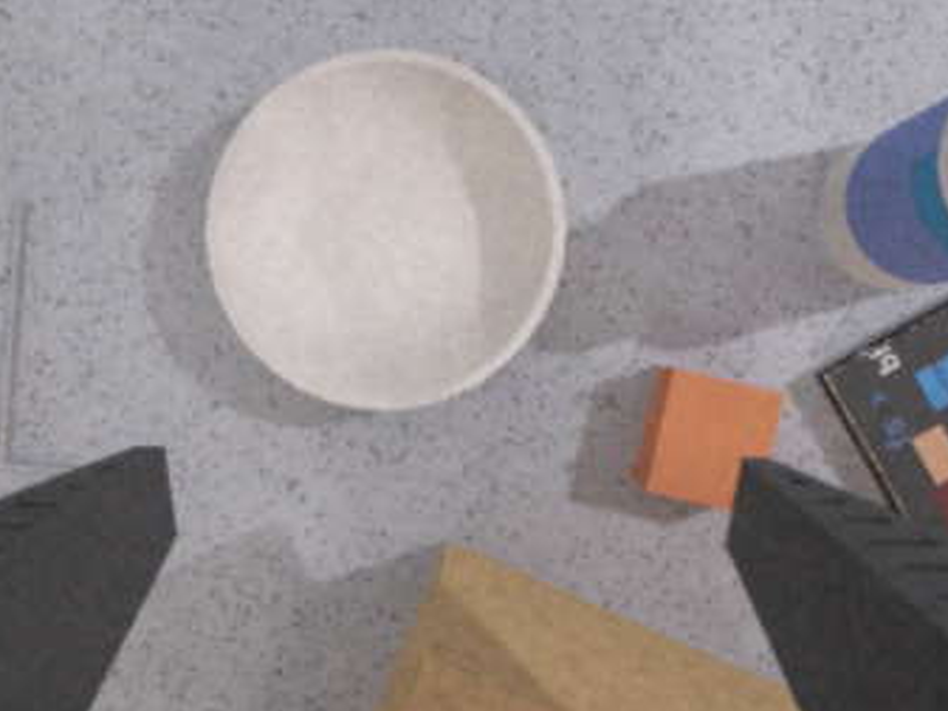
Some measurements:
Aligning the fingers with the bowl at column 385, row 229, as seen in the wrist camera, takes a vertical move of 2.7 centimetres up.
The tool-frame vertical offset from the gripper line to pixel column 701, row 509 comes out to 4.9 centimetres down.
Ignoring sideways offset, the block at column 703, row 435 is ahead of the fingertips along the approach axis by 6.1 centimetres.
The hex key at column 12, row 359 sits 15.9 centimetres from the gripper's fingertips.
